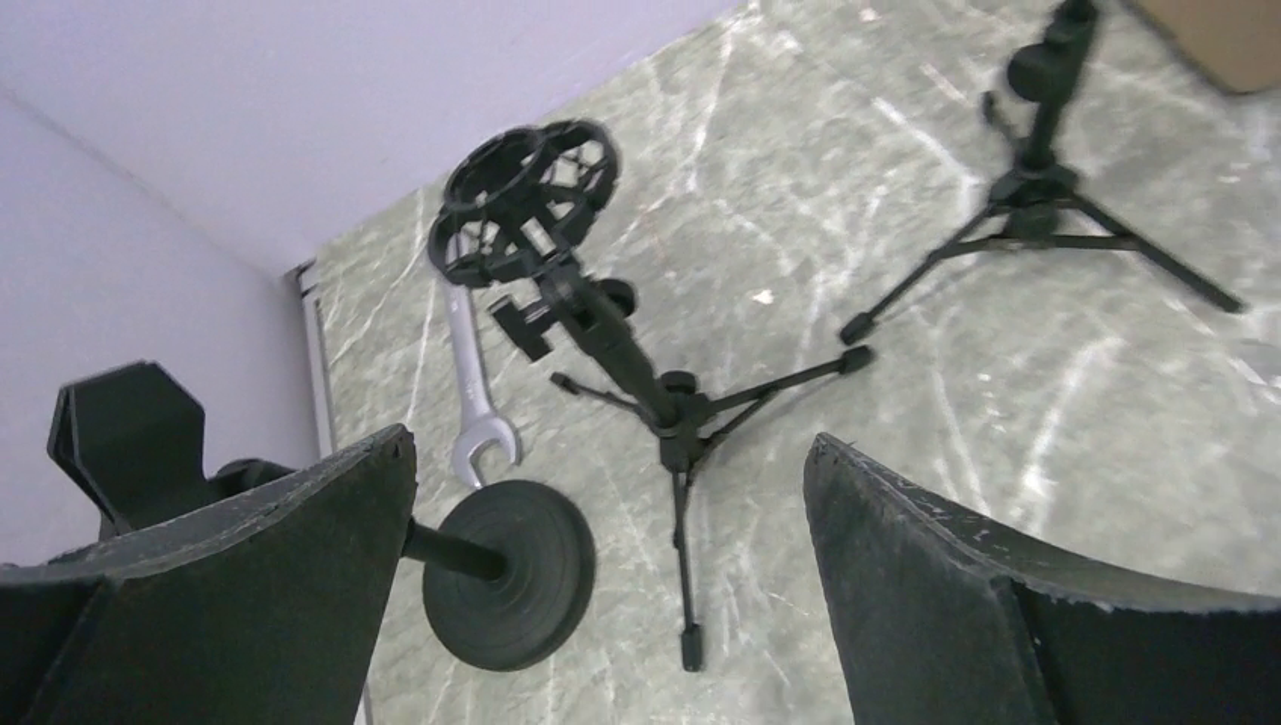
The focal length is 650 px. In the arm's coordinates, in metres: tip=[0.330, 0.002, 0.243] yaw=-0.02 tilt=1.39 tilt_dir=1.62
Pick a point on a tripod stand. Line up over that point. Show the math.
Tripod stand: at (1034, 192)
Going straight down, the gripper lands at: (777, 599)
Offset right in the picture ≈ 0.153 m
Offset up in the picture ≈ 0.172 m
Picture right, in the arm's axes = (cos(yaw), sin(yaw)) = (cos(-0.02), sin(-0.02)) = (1.000, -0.020)
Picture up, in the arm's axes = (-sin(yaw), cos(yaw)) = (0.020, 1.000)
Move = offset right × picture right + offset up × picture up = 0.153 × (1.000, -0.020) + 0.172 × (0.020, 1.000) = (0.156, 0.169) m
Goal = tip + move = (0.330, 0.002) + (0.156, 0.169) = (0.486, 0.171) m
Distance to move = √(0.156² + 0.169²) = 0.230 m
Lined up already (within 0.02 m)? 0.230 ≥ 0.02, so no
